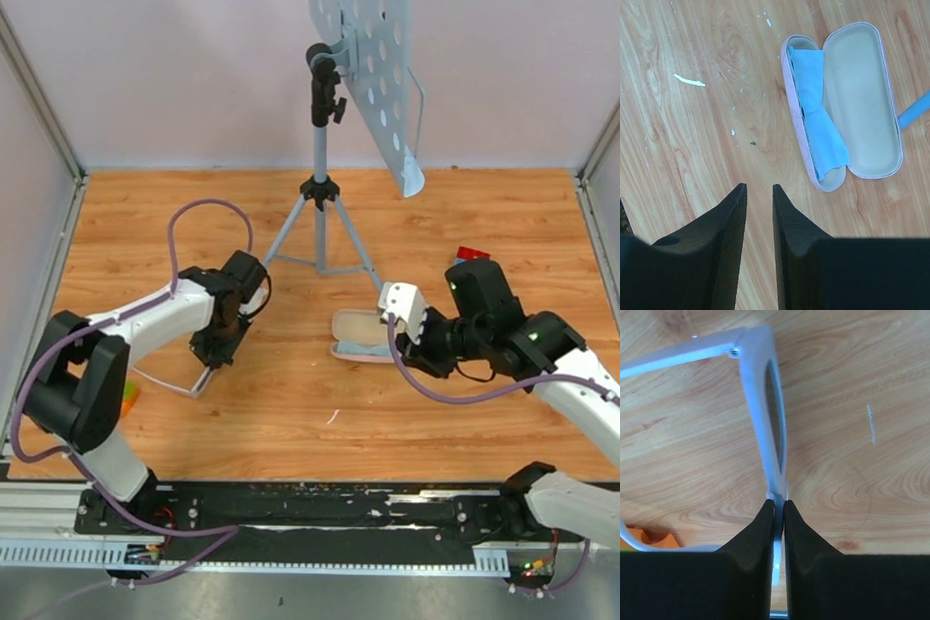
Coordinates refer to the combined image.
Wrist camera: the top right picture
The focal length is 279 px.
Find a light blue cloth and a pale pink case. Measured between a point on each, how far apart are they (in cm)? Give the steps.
Light blue cloth: pixel (818, 122), depth ~ 29.3 cm
Pale pink case: pixel (860, 110), depth ~ 30.2 cm
Difference in the image plane ~ 4.9 cm
Depth difference = 30.2 - 29.3 = 0.9 cm
Total distance = sqrt(difference in the image plane**2 + depth difference**2) = sqrt(4.9**2 + 0.9**2) = 5.0 cm
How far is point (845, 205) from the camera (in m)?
0.32
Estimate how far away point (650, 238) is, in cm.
30.3
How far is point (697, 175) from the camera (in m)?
0.30
